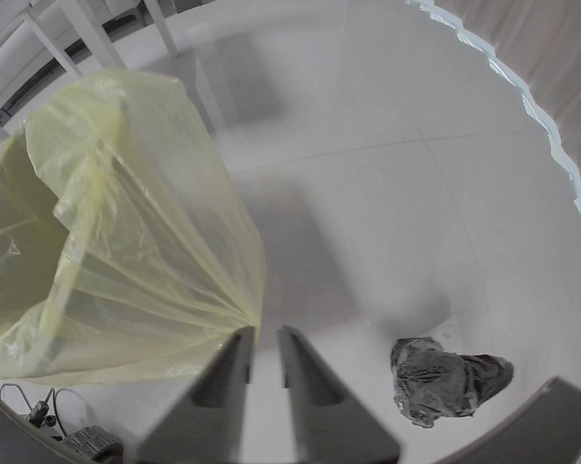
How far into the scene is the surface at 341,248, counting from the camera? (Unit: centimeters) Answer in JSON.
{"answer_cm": 30.4}
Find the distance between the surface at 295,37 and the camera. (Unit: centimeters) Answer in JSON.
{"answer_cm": 46.4}
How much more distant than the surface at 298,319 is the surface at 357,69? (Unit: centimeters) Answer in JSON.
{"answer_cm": 14.1}
